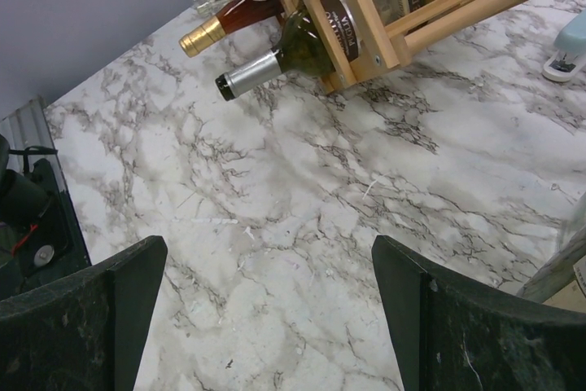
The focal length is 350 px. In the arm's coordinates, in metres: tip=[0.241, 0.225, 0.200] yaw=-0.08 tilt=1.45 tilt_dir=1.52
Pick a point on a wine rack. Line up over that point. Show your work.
Wine rack: at (394, 41)
Where the gripper would land: (338, 334)
Error right in the picture ≈ 0.074 m
Error up in the picture ≈ 0.136 m
Picture right, in the arm's axes = (cos(yaw), sin(yaw)) = (cos(-0.08), sin(-0.08)) = (0.997, -0.080)
Picture up, in the arm's axes = (-sin(yaw), cos(yaw)) = (0.080, 0.997)
Move = error right × picture right + error up × picture up = 0.074 × (0.997, -0.080) + 0.136 × (0.080, 0.997) = (0.085, 0.130) m
Goal = tip + move = (0.241, 0.225) + (0.085, 0.130) = (0.326, 0.355) m
Distance to move = √(0.085² + 0.130²) = 0.155 m
Lined up before the move (within 0.02 m)? 0.155 ≥ 0.02, so no
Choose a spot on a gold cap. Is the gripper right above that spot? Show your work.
Gold cap: at (207, 34)
Where the gripper would land: (338, 334)
Error right in the picture ≈ -0.130 m
Error up in the picture ≈ 0.379 m
Picture right, in the arm's axes = (cos(yaw), sin(yaw)) = (cos(-0.08), sin(-0.08)) = (0.997, -0.080)
Picture up, in the arm's axes = (-sin(yaw), cos(yaw)) = (0.080, 0.997)
Move = error right × picture right + error up × picture up = -0.130 × (0.997, -0.080) + 0.379 × (0.080, 0.997) = (-0.099, 0.388) m
Goal = tip + move = (0.241, 0.225) + (-0.099, 0.388) = (0.142, 0.613) m
Distance to move = √((-0.099)² + 0.388²) = 0.400 m
Lined up (within 0.02 m)? 0.400 ≥ 0.02, so no
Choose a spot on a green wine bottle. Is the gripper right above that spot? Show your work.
Green wine bottle: at (299, 54)
Where the gripper would land: (338, 334)
Error right in the picture ≈ -0.003 m
Error up in the picture ≈ 0.258 m
Picture right, in the arm's axes = (cos(yaw), sin(yaw)) = (cos(-0.08), sin(-0.08)) = (0.997, -0.080)
Picture up, in the arm's axes = (-sin(yaw), cos(yaw)) = (0.080, 0.997)
Move = error right × picture right + error up × picture up = -0.003 × (0.997, -0.080) + 0.258 × (0.080, 0.997) = (0.018, 0.257) m
Goal = tip + move = (0.241, 0.225) + (0.018, 0.257) = (0.259, 0.482) m
Distance to move = √(0.018² + 0.257²) = 0.258 m
Lined up (within 0.02 m)? 0.258 ≥ 0.02, so no
